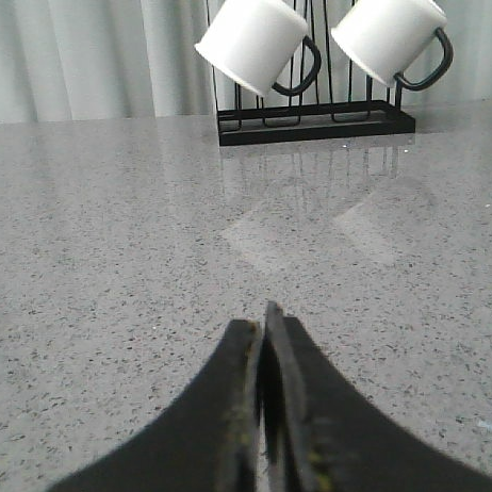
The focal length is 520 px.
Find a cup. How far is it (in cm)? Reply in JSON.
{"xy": [381, 34], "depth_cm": 52.0}
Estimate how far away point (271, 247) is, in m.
0.348
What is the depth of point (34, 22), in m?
0.697
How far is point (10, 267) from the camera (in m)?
0.340
